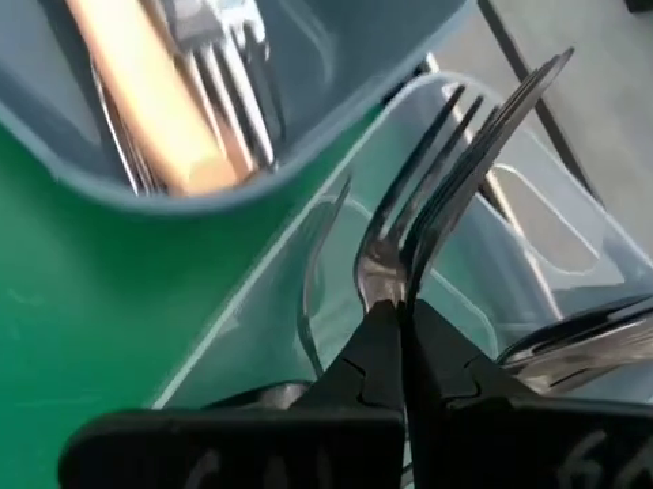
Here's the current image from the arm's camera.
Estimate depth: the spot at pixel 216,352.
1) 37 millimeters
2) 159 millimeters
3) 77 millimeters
2)
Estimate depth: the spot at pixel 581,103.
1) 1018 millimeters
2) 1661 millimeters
2)
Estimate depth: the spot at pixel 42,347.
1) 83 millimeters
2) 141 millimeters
2)
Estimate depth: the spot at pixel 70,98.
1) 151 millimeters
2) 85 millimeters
1)
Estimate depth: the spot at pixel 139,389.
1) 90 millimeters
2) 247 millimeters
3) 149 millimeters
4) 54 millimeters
3)
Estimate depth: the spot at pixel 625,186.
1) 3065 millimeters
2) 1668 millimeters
2)
